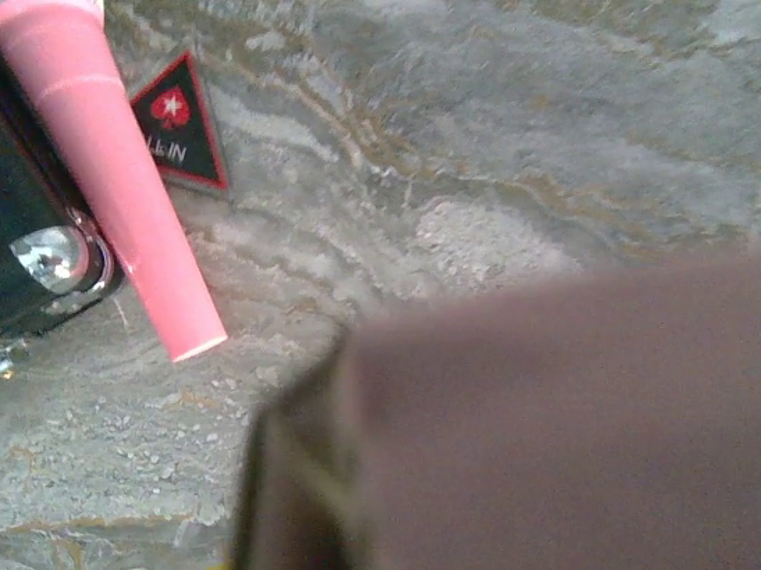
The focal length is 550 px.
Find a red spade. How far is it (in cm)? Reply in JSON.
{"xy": [171, 110], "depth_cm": 22.0}
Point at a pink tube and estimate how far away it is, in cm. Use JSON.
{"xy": [50, 41], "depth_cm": 18.2}
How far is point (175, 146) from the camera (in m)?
0.220
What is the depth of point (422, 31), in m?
0.243
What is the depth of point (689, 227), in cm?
26.2
